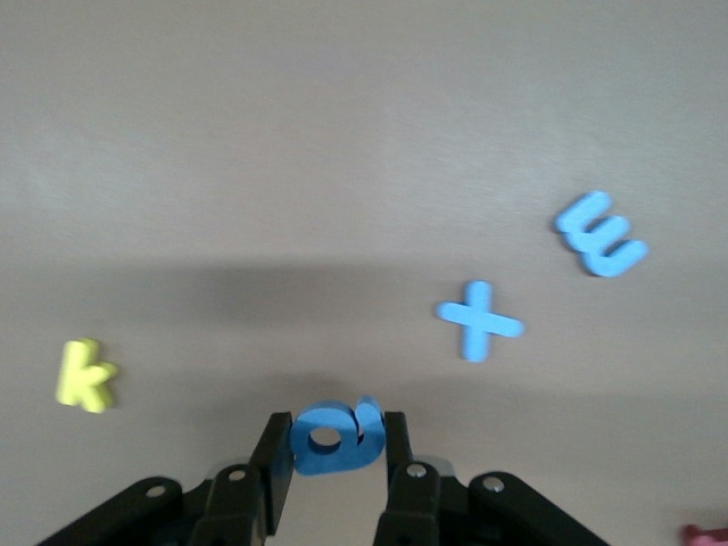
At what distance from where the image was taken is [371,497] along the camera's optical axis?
0.219 metres

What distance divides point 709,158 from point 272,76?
7.90 inches

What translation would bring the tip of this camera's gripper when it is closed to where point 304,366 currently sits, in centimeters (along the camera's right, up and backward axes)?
(-2.0, 1.5, -5.2)

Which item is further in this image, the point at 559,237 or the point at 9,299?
the point at 9,299

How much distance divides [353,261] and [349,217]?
2.0cm

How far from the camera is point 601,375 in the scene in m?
0.206

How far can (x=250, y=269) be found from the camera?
0.213 meters

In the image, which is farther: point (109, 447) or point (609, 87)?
point (109, 447)

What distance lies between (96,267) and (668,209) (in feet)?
0.897

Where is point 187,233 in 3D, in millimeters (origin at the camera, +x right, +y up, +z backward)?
(-87, 20, -213)

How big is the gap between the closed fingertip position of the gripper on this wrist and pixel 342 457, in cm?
1.6

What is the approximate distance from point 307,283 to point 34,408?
6.29 inches

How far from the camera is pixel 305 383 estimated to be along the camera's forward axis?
216mm

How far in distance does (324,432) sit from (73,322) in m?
0.141

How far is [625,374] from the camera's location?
8.09 inches

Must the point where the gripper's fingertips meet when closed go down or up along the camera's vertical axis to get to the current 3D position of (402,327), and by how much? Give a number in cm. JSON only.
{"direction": "up", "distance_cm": 3.5}

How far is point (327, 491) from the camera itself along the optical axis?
0.724 feet

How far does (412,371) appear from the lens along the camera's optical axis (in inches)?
8.35

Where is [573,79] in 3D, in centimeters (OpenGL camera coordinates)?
(9.3, 8.8, -19.5)

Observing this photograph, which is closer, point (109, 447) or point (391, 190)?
point (391, 190)

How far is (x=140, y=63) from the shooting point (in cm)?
20.7

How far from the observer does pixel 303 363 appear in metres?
0.215

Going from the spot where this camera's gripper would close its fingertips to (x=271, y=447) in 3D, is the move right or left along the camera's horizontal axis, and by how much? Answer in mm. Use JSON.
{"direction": "left", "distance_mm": 18}

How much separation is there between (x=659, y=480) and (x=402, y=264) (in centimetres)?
16.1

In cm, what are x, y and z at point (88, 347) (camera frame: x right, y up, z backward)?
(-13.7, -3.6, -21.6)
